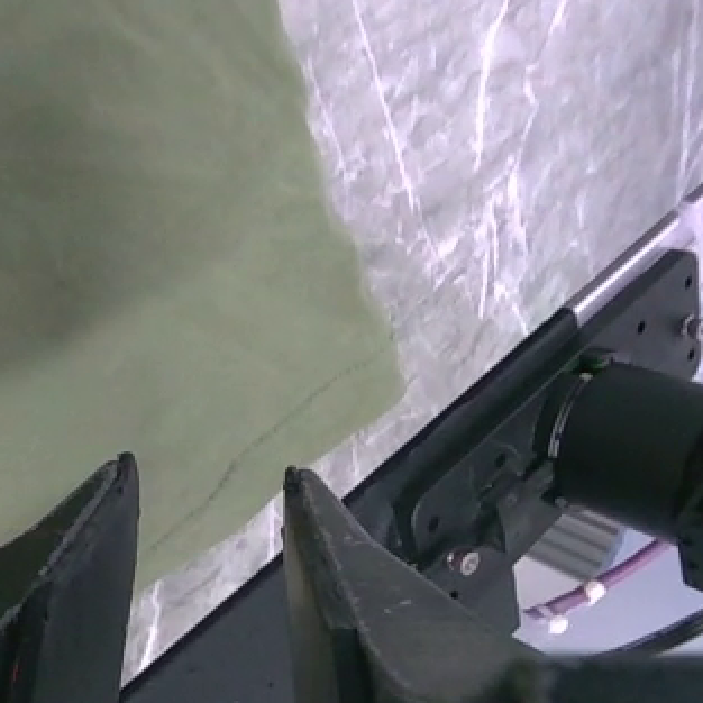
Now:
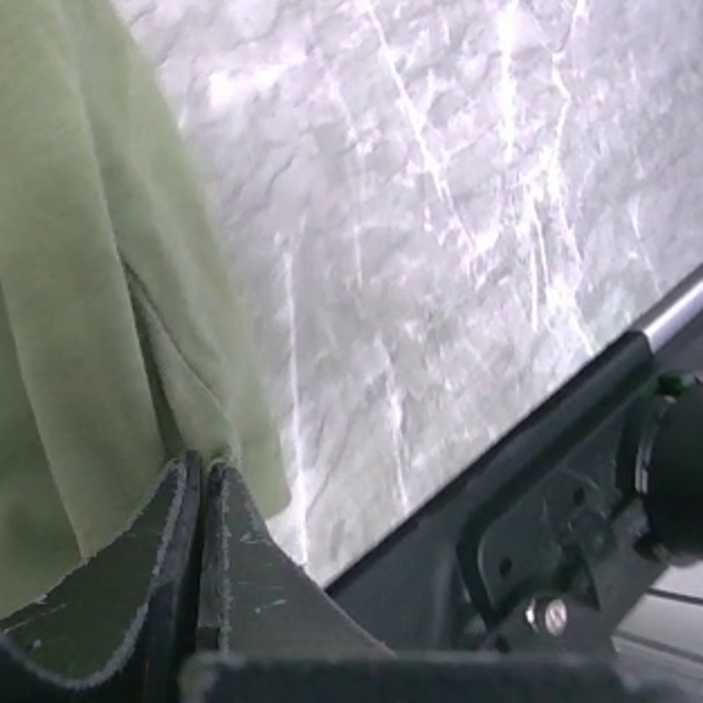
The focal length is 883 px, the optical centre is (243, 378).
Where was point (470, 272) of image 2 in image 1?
[431, 276]
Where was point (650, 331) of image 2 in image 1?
[579, 308]
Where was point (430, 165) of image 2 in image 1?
[406, 184]
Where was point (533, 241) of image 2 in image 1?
[488, 241]
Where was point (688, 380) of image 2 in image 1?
[605, 361]
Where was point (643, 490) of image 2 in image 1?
[554, 455]
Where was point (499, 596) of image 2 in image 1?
[426, 546]
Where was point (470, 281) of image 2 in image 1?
[430, 283]
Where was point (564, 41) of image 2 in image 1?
[539, 52]
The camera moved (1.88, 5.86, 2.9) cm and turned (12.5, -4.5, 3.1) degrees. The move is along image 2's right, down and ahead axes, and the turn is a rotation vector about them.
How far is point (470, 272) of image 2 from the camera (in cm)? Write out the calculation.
Match in image 1: (431, 276)
Lens distortion: small
Without the rotation = (431, 276) rotated by (-12.5, 4.5, -3.1) degrees = (504, 457)
Shift in y = 457 - 272 = 185 px
Pixels from centre = 457 - 378 = 79 px
Depth = (focal length · move down - pixels from centre · move ahead) / shift = (883 · 5.86 - 79 · 2.9) / 185 = (5174.38 - 229.1) / 185 = 4945.28 / 185 = 26.7 cm
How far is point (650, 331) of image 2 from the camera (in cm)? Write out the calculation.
Match in image 1: (579, 308)
Lens distortion: small
Without the rotation = (579, 308) rotated by (-12.5, 4.5, -3.1) degrees = (664, 482)
Shift in y = 482 - 331 = 151 px
Pixels from centre = 482 - 378 = 104 px
Depth = (focal length · move down - pixels from centre · move ahead) / shift = (883 · 5.86 - 104 · 2.9) / 151 = (5174.38 - 301.6) / 151 = 4872.78 / 151 = 32.3 cm
